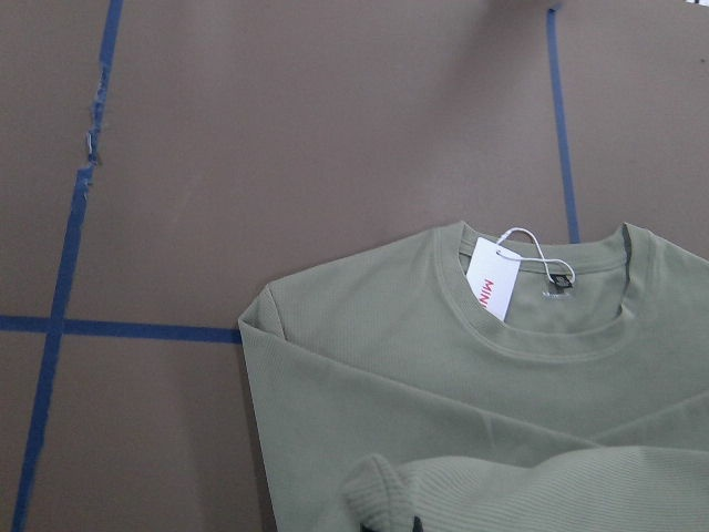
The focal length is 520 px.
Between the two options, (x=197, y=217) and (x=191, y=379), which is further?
(x=197, y=217)

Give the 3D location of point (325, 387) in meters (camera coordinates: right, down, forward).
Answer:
(-0.021, 0.083, 0.360)

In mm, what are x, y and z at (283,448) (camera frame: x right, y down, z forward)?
(-48, 119, 343)

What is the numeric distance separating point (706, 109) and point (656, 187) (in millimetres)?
127

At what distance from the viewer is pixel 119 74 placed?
0.40 m

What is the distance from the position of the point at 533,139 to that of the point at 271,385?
31.9cm

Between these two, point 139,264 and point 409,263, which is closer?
point 139,264

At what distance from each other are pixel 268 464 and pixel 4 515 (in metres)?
0.16

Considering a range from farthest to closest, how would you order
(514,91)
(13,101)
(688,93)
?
(688,93) → (514,91) → (13,101)

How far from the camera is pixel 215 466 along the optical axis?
1.111ft

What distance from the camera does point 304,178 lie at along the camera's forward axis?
409 mm

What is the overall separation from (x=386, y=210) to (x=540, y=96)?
0.658ft

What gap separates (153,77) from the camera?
40.4 centimetres

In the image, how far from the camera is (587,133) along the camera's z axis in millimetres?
488

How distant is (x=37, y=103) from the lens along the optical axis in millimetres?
378

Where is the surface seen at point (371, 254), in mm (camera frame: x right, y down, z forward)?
(13, -12, 404)

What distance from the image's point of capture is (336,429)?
0.36 metres

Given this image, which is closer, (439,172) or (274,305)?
(274,305)

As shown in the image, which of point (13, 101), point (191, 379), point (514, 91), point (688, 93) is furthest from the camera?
point (688, 93)

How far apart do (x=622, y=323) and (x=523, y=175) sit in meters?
0.15

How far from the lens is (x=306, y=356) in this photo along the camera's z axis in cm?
36.6

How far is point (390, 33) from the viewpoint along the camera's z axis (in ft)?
1.53

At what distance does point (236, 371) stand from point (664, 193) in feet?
1.39
